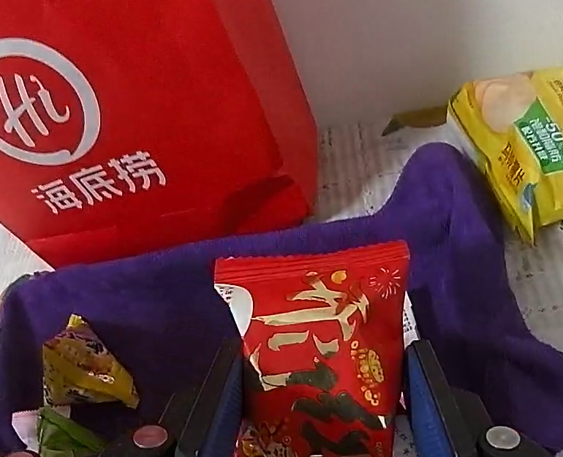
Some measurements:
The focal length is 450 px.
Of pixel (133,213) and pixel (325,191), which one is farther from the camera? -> Pixel (325,191)
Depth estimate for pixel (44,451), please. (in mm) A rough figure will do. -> 194 mm
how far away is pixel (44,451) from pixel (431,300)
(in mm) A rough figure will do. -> 222 mm
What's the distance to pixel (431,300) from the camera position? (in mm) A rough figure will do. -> 223 mm
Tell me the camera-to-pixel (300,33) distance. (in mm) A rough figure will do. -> 297 mm
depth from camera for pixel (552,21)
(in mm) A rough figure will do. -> 267 mm
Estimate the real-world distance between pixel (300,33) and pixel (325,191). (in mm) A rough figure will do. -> 115 mm
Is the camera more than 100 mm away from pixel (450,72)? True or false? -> True
